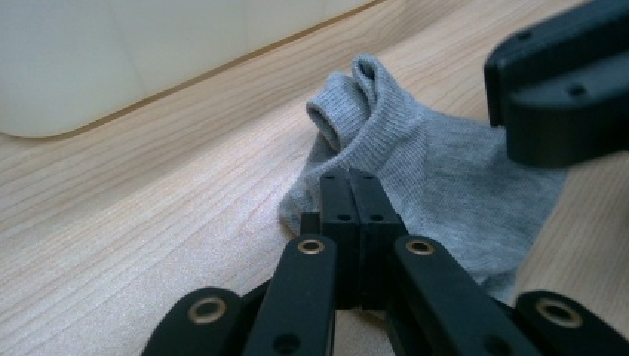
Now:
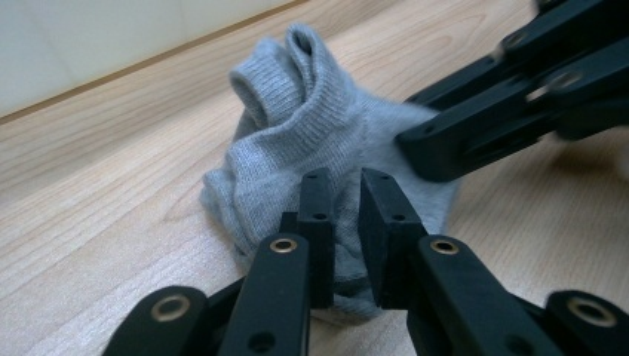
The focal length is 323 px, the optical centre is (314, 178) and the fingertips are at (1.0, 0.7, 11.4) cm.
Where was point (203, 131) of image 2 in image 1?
[268, 145]
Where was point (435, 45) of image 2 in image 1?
[482, 61]
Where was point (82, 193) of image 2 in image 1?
[159, 205]
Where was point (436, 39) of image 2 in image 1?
[483, 56]
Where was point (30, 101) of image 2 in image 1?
[103, 113]
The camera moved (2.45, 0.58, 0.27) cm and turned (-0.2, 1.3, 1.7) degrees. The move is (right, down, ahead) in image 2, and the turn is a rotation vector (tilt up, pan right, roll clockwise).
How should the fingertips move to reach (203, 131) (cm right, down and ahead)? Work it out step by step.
In image 1: (268, 145)
Lens distortion: small
With the camera's turn undone = (268, 145) rotated by (0.2, -1.3, -1.7) degrees = (259, 145)
Disparity in x = 259 − 203 = 56 px
Pixels from centre = 259 − 314 = -55 px
Depth = (focal length × move right − pixels from centre × move ahead) / disparity = (323 × 2.45 − (-55) × 0.27) / 56 = (791.35 − (-14.85)) / 56 = 806.2 / 56 = 14.4 cm
Right of the camera = (x − centre x) × depth / focal length = (203 − 314) × 14.4 / 323 = -4.9 cm
Down from the camera = (y − centre y) × depth / focal length = (131 − 178) × 14.4 / 323 = -2.1 cm
From the fingertips = (right, down, depth) − fingertips = (-4.9, -2.1, 14.4) − (1.0, 0.7, 11.4) = (-5.9, -2.8, 3.0) cm
Between the fingers? no
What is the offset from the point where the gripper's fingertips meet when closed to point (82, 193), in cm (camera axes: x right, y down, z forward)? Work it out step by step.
In image 1: (159, 205)
Lens distortion: small
With the camera's turn undone = (159, 205) rotated by (0.2, -1.3, -1.7) degrees = (151, 209)
Disparity in x = 151 − 82 = 69 px
Pixels from centre = 151 − 314 = -163 px
Depth = (focal length × move right − pixels from centre × move ahead) / disparity = (323 × 2.45 − (-163) × 0.27) / 69 = (791.35 − (-44.01)) / 69 = 835.36 / 69 = 12.1 cm
Right of the camera = (x − centre x) × depth / focal length = (82 − 314) × 12.1 / 323 = -8.7 cm
Down from the camera = (y − centre y) × depth / focal length = (193 − 178) × 12.1 / 323 = 0.6 cm
From the fingertips = (right, down, depth) − fingertips = (-8.7, 0.6, 12.1) − (1.0, 0.7, 11.4) = (-9.7, -0.1, 0.7) cm
Between the fingers? no
